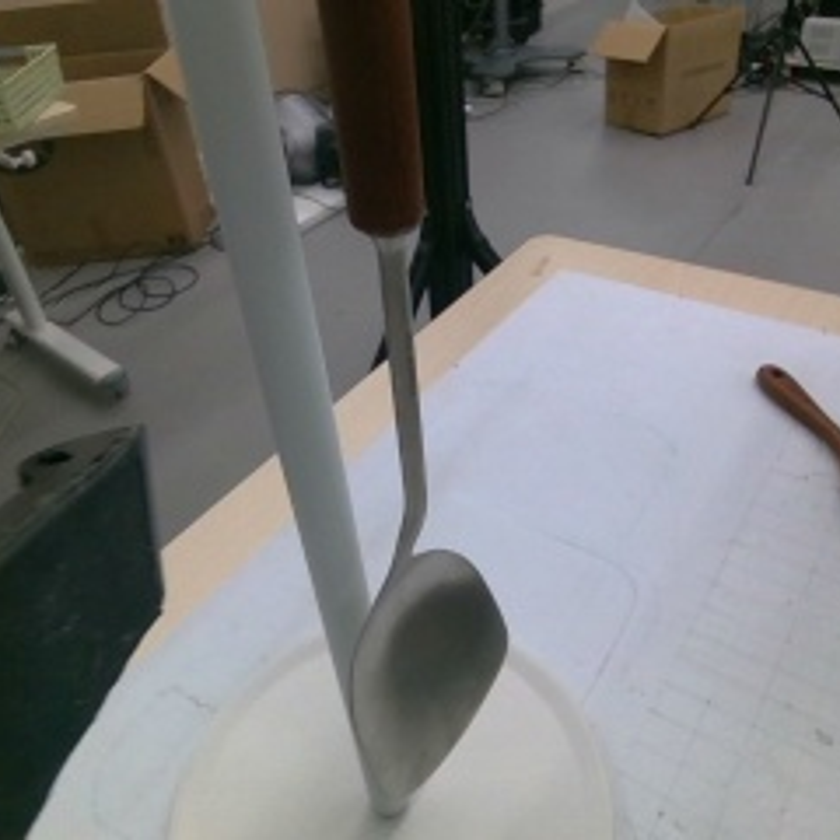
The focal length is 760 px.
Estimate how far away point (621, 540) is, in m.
0.488
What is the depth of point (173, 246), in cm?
234.0
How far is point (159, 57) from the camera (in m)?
2.211
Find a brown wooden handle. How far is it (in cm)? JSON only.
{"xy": [376, 106], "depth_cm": 15.2}
